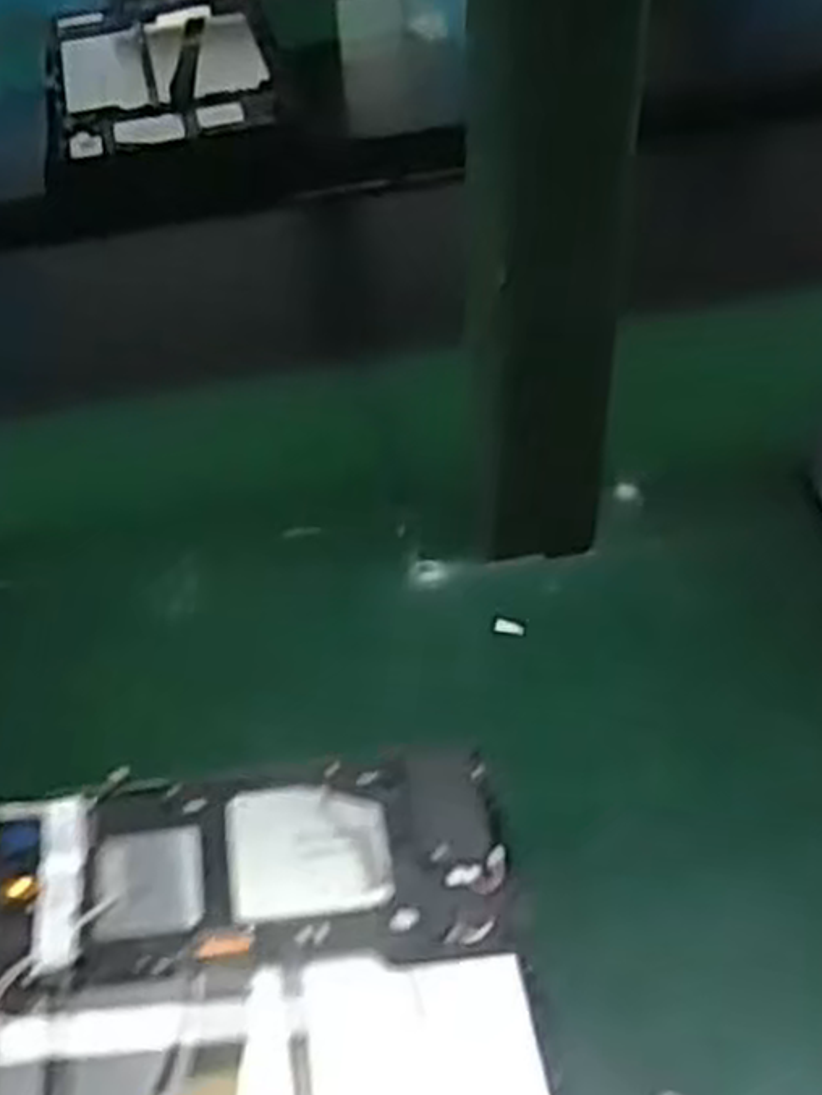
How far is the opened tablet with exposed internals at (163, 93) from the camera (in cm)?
84.0
